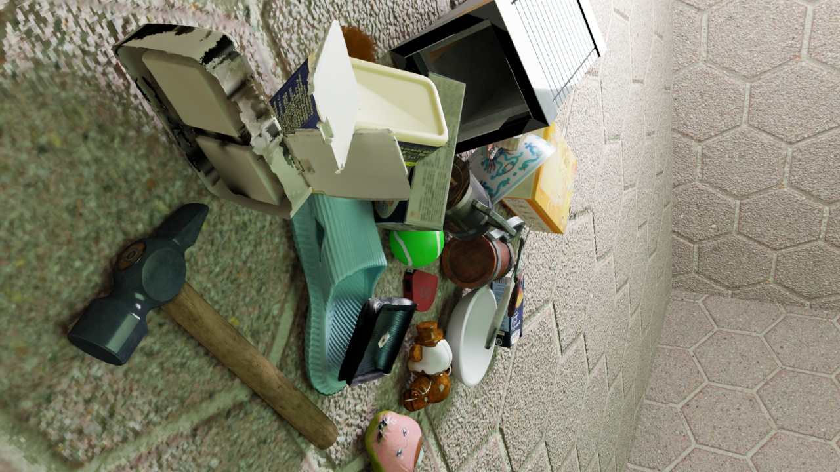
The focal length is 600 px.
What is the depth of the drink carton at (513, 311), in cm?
104.0
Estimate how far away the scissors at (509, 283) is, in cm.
91.0
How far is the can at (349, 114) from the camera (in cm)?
51.0
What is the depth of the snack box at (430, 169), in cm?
62.3
